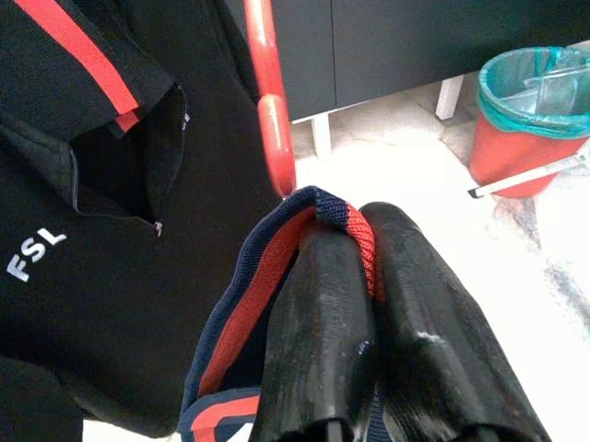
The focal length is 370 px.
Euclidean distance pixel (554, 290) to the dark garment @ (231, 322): 0.876 meters.
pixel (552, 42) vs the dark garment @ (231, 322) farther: Pixel (552, 42).
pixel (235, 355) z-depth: 0.112 meters.
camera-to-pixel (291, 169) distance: 0.099 meters.
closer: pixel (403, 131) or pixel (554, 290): Pixel (554, 290).
